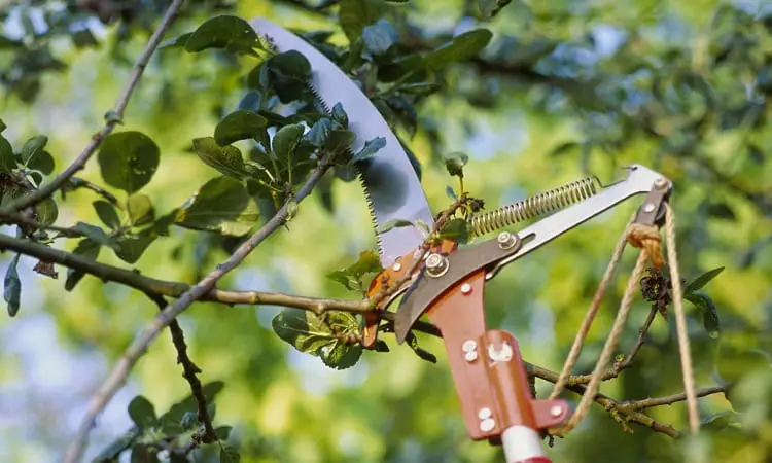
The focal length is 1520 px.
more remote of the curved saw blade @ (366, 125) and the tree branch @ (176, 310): curved saw blade
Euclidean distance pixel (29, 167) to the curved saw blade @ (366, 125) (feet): 1
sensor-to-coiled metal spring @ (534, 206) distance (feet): 5
